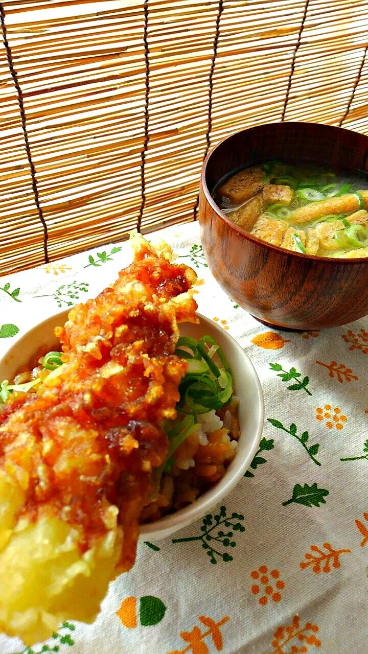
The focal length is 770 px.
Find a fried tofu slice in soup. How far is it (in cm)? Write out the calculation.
Location: (242, 186)
Opposite edges: (220, 200), (263, 172)
Apparent span = √((263 − 220)² + (200 − 172)²) = 51 px
True span ≈ 3.0 cm
Distance = focal length × true span / apparent span = 770 × 3.0 / 51 = 45.3 cm
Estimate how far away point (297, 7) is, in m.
0.54
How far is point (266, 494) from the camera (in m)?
0.36
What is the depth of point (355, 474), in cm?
37.4
